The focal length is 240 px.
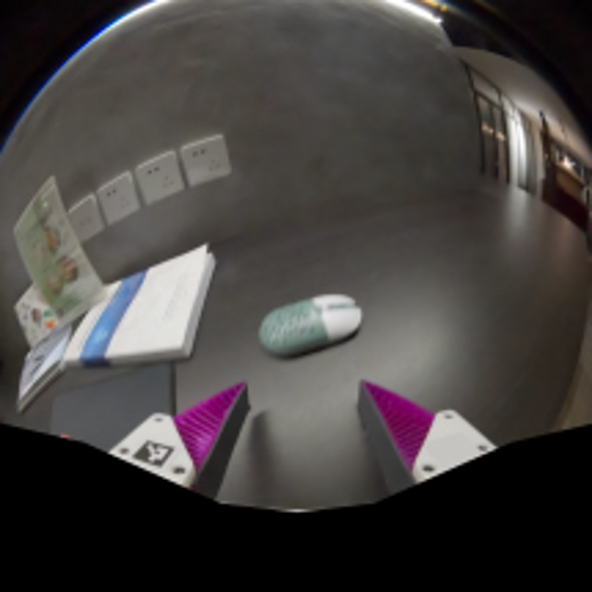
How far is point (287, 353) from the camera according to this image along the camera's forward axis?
243 mm

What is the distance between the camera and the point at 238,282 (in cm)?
37.8

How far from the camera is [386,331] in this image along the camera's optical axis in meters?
0.251

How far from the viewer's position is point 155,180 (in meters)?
0.380

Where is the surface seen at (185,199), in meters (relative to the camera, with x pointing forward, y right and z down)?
(0.430, -0.227, -0.197)

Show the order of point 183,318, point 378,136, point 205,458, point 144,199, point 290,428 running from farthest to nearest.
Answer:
1. point 378,136
2. point 144,199
3. point 183,318
4. point 290,428
5. point 205,458

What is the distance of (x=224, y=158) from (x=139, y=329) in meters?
0.354

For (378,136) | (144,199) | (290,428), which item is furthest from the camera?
(378,136)

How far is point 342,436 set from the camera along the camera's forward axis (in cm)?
16.9

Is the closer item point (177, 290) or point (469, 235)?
point (177, 290)

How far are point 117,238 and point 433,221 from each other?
0.704 meters

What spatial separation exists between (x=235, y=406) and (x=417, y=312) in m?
0.229

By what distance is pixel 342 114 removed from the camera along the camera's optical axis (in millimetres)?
430

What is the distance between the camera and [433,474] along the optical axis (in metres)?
0.052

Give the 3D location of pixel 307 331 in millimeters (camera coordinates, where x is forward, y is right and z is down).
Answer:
(242, 11, 36)

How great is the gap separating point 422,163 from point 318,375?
68.0 centimetres

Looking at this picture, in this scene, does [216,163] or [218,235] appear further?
[218,235]

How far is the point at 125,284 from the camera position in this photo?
399mm

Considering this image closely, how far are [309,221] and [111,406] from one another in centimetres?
51.3

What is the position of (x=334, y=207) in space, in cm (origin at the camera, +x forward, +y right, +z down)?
(55.9, 9.4, -21.6)

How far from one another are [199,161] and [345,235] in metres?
0.327

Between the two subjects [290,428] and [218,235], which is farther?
[218,235]

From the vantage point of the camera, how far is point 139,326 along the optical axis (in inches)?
11.34
